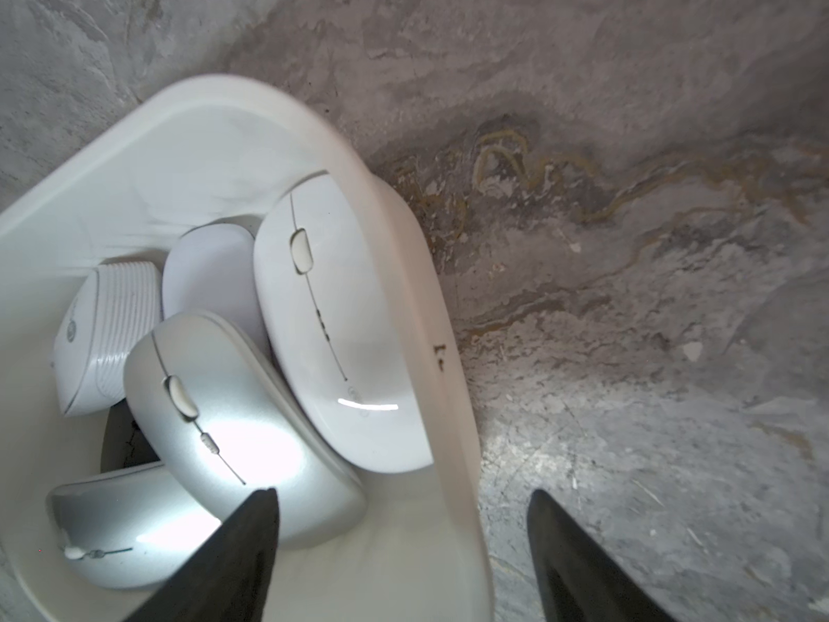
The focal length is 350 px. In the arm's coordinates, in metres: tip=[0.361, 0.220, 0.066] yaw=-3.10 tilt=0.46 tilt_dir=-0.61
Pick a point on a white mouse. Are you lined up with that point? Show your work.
White mouse: pixel (337, 348)
Where the gripper would land: (433, 453)
Offset right in the image ≈ -0.033 m
Offset up in the image ≈ 0.032 m
Image right, in the arm's axes = (cos(yaw), sin(yaw)) = (cos(-3.10), sin(-3.10)) = (-0.999, -0.042)
Image up, in the arm's axes = (-sin(yaw), cos(yaw)) = (0.042, -0.999)
Move = offset right * image right + offset up * image up = -0.033 * (-0.999, -0.042) + 0.032 * (0.042, -0.999) = (0.034, -0.031) m
Target = tip + move = (0.361, 0.220) + (0.034, -0.031) = (0.395, 0.189) m
Distance to move = sqrt(0.034^2 + (-0.031)^2) = 0.046 m
Lined up (within 0.02 m)? 0.046 >= 0.02, so no
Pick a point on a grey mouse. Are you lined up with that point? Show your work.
Grey mouse: pixel (233, 437)
Where the gripper would land: (433, 453)
Offset right in the image ≈ -0.070 m
Offset up in the image ≈ 0.000 m
Image right, in the arm's axes = (cos(yaw), sin(yaw)) = (cos(-3.10), sin(-3.10)) = (-0.999, -0.042)
Image up, in the arm's axes = (-sin(yaw), cos(yaw)) = (0.042, -0.999)
Move = offset right * image right + offset up * image up = -0.070 * (-0.999, -0.042) + 0.000 * (0.042, -0.999) = (0.070, 0.003) m
Target = tip + move = (0.361, 0.220) + (0.070, 0.003) = (0.431, 0.223) m
Distance to move = sqrt(0.070^2 + 0.003^2) = 0.070 m
Lined up (within 0.02 m)? 0.070 >= 0.02, so no
